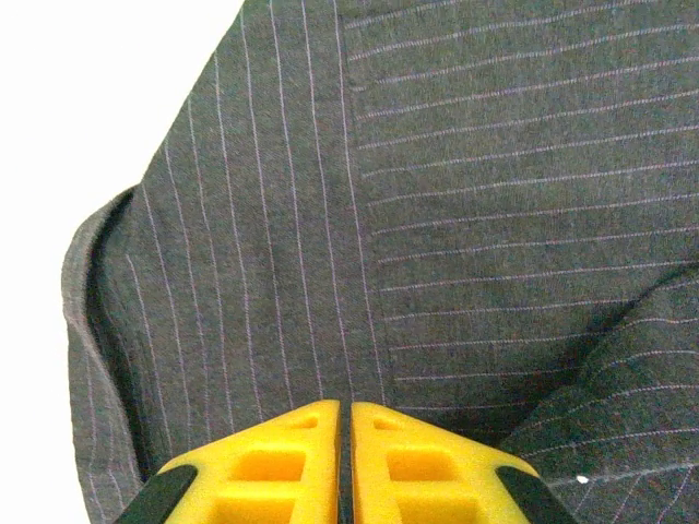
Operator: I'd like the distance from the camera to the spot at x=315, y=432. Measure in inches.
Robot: about 2.9 inches
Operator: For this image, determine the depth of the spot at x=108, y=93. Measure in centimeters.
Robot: about 18.8 centimeters
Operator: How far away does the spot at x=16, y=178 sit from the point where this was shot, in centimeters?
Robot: about 19.6 centimeters
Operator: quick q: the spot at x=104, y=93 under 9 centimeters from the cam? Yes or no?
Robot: no
